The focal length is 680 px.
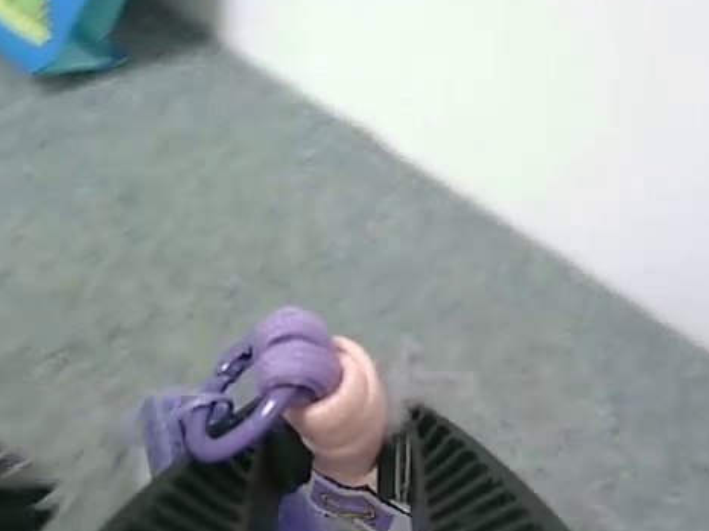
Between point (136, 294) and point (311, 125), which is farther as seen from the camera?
point (311, 125)

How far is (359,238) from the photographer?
49.8 cm

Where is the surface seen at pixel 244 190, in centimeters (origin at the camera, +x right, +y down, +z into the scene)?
(-8.1, -5.5, 51.2)

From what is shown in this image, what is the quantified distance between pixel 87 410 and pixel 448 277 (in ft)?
0.809

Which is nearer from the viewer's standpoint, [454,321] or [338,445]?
[338,445]

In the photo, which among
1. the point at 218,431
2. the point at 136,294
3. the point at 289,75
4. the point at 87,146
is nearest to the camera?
the point at 218,431

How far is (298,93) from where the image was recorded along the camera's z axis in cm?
60.6

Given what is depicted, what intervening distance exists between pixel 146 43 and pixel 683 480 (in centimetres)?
54.3

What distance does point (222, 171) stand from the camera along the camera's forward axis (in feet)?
1.714

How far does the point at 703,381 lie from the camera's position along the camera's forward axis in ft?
1.515

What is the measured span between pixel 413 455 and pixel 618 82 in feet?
1.268

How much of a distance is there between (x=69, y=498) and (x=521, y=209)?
0.360m

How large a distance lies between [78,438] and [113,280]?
4.27 inches

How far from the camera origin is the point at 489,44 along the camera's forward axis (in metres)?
0.475

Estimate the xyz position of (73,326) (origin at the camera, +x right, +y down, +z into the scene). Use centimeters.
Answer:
(-16.4, 3.6, 41.2)

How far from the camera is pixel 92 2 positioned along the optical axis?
52.9 centimetres

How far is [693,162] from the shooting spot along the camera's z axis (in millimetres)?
427

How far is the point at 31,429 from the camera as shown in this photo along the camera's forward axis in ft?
1.203

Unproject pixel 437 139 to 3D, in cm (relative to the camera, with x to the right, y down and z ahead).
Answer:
(6.6, -10.0, 54.2)

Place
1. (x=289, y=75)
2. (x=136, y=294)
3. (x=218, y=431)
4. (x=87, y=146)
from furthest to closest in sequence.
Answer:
(x=289, y=75), (x=87, y=146), (x=136, y=294), (x=218, y=431)

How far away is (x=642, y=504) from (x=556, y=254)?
19.7 centimetres

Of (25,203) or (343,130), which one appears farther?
(343,130)

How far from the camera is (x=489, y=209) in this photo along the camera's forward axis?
0.542 meters
